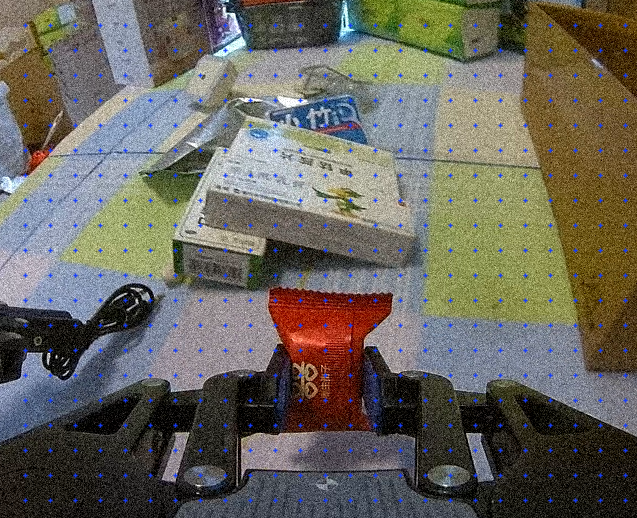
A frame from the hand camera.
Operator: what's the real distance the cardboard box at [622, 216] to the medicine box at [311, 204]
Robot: Straight line: 6.7 inches.
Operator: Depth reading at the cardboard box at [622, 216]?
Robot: Estimated at 6.1 inches.
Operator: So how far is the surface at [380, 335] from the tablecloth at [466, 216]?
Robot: Estimated: 4.9 inches.
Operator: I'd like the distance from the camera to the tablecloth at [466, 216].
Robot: Depth: 11.5 inches.
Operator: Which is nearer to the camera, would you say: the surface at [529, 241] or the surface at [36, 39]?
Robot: I'd say the surface at [529, 241].
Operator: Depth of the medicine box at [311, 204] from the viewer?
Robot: I'd say 9.6 inches.
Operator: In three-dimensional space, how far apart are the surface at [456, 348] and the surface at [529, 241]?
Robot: Best guess: 4.3 inches.
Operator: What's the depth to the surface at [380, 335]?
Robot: Close to 8.9 inches.
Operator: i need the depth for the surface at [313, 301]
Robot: That's 5.6 inches.
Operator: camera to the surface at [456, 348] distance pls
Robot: Looks like 8.4 inches.
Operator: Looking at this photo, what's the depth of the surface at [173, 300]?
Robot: Estimated at 10.3 inches.
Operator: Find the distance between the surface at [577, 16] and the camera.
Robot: It's 12.2 inches away.
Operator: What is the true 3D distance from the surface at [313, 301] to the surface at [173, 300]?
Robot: Roughly 6.0 inches in a straight line.
